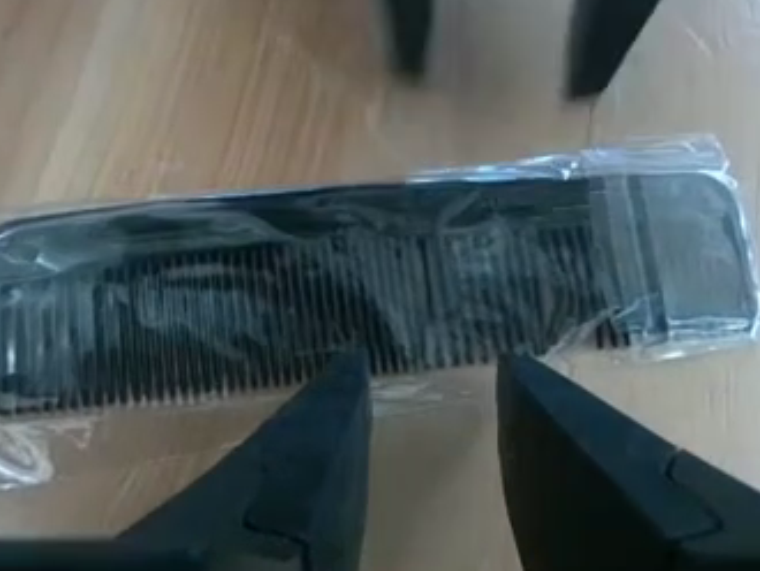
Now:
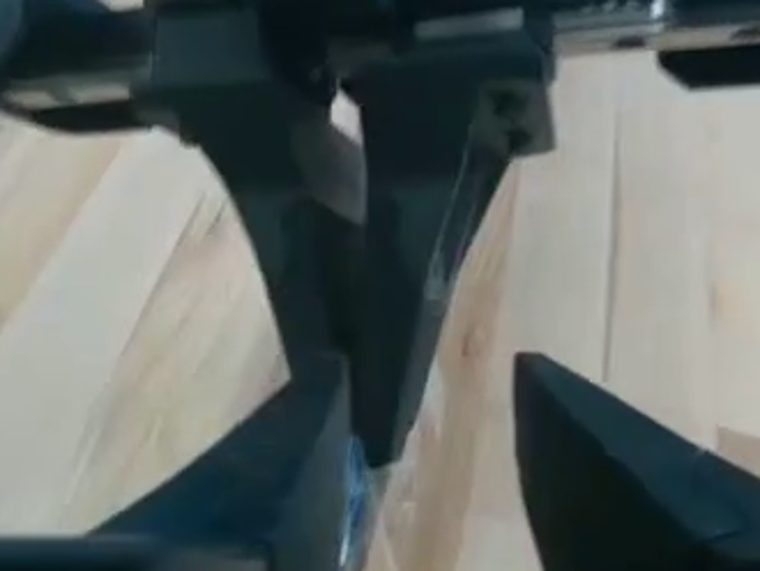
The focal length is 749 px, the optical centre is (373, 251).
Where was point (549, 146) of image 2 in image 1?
moved
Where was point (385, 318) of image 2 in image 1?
moved
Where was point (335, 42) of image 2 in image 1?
moved
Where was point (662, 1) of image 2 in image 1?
moved
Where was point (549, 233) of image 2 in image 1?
out of view
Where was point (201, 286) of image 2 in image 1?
out of view
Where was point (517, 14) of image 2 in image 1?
moved
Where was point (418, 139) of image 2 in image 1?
moved
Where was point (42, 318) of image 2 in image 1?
out of view
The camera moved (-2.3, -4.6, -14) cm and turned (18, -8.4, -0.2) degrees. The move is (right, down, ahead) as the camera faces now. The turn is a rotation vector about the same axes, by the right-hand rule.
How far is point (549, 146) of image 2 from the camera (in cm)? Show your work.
Match in image 1: it moved, so can't triangulate
Depth by eye ≈ 15.0 cm
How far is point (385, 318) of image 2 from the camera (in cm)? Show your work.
Match in image 1: it moved, so can't triangulate
Depth by eye ≈ 13.4 cm
